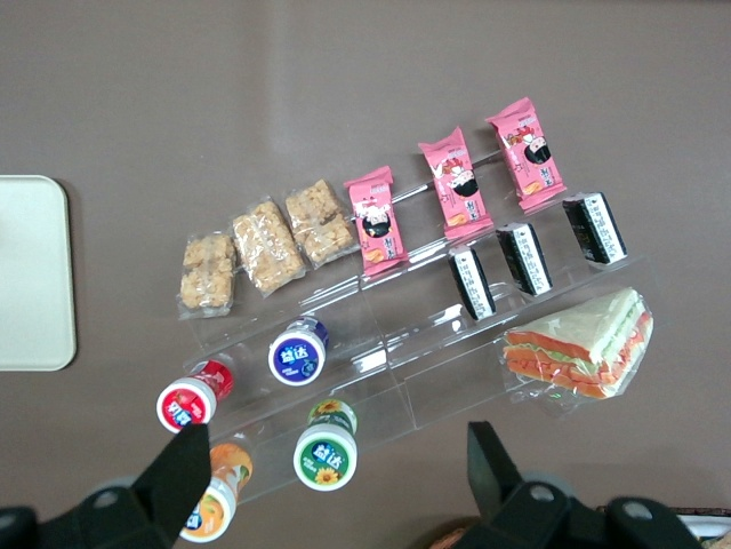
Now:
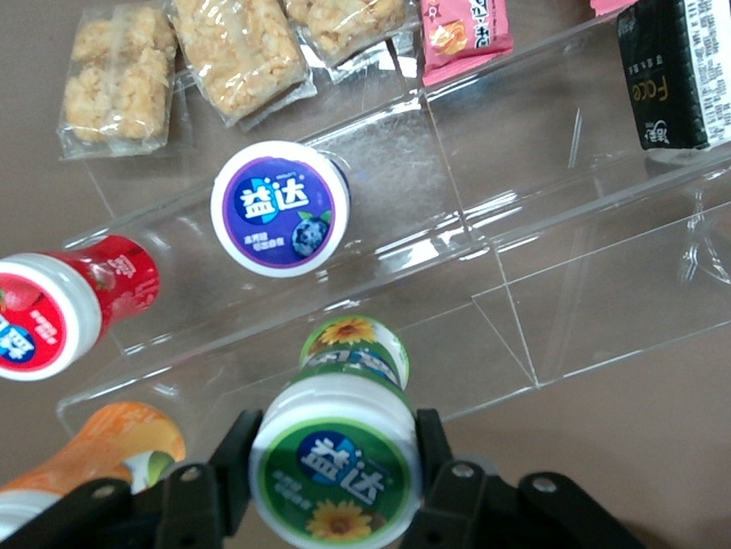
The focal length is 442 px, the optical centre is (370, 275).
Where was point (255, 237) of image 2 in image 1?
[286, 370]
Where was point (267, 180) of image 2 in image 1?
[291, 347]
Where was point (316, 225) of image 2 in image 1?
[311, 364]
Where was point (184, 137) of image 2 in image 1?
[236, 297]
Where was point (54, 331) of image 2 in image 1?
[200, 411]
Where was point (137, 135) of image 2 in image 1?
[218, 305]
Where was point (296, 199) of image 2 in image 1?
[303, 354]
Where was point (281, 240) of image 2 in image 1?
[297, 371]
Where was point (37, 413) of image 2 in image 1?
[142, 461]
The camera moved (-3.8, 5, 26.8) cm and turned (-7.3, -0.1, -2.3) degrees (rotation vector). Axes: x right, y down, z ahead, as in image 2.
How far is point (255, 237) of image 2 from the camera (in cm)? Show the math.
In image 1: (286, 370)
Lens distortion: small
With the camera's turn undone = (286, 370) rotated by (7.3, 0.1, 2.3) degrees = (286, 309)
Disparity in y = 309 - 237 = 72 px
Pixels from centre = 309 - 275 = 34 px
Depth = (focal length * move down - pixels from centre * move ahead) / disparity = (442 * 5 - 34 * 26.8) / 72 = (2210 - 911.2) / 72 = 1298.8 / 72 = 18.0 cm
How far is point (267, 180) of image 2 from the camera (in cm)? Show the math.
In image 1: (291, 347)
Lens distortion: small
With the camera's turn undone = (291, 347) rotated by (7.3, 0.1, 2.3) degrees = (291, 287)
Disparity in y = 287 - 180 = 107 px
Pixels from centre = 287 - 275 = 12 px
Depth = (focal length * move down - pixels from centre * move ahead) / disparity = (442 * 5 - 12 * 26.8) / 107 = (2210 - 321.6) / 107 = 1888.4 / 107 = 17.6 cm
